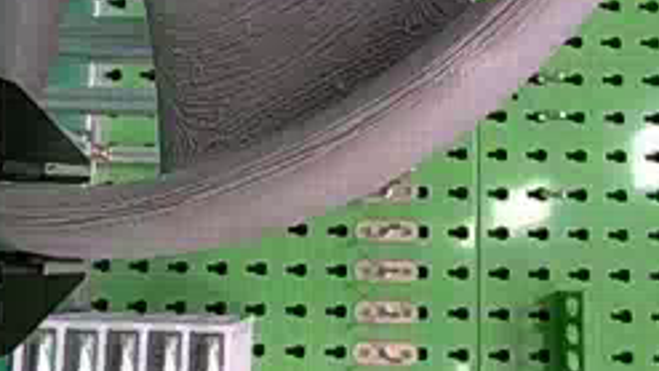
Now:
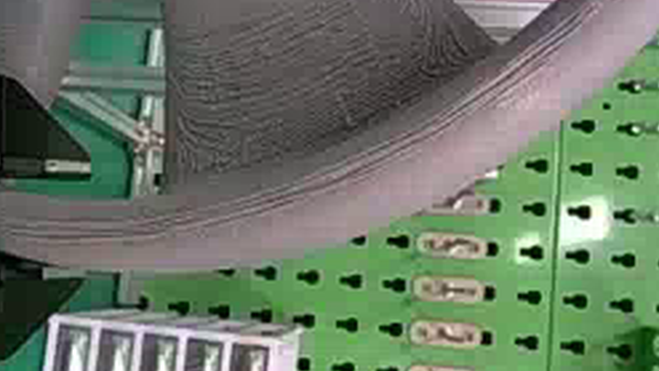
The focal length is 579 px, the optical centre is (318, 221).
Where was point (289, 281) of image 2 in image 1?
[239, 274]
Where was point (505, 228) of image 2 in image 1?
[433, 212]
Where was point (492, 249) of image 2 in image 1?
[423, 232]
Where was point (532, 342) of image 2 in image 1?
[463, 313]
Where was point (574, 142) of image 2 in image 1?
[489, 131]
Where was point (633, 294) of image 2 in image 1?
[548, 264]
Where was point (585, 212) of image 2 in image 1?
[503, 193]
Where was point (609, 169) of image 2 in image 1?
[521, 154]
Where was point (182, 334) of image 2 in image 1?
[142, 328]
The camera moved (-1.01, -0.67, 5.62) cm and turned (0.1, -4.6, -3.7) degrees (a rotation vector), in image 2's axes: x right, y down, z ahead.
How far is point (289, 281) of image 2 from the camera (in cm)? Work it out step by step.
Same point in image 1: (239, 274)
Lens distortion: small
Corrected for the turn = (239, 274) rotated by (-0.1, 4.6, 3.7) degrees = (283, 271)
Parallax in y = 271 - 281 = -10 px
Pixels from centre = 271 - 221 = 50 px
Depth = (focal length × move down - pixels from centre × move ahead) / parallax = (579 × (-0.67) - 50 × 5.62) / (-10) = (-387.93 - 281) / (-10) = -668.93 / (-10) = 66.9 cm
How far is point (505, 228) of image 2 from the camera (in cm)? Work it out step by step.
Same point in image 1: (433, 212)
Lens distortion: small
Corrected for the turn = (433, 212) rotated by (-0.1, 4.6, 3.7) degrees = (482, 222)
Parallax in x = 482 - 505 = -23 px
Pixels from centre = 482 - 318 = 164 px
Depth = (focal length × move right - pixels from centre × move ahead) / parallax = (579 × (-1.01) - 164 × 5.62) / (-23) = (-584.79 - 921.68) / (-23) = -1506.47 / (-23) = 65.5 cm
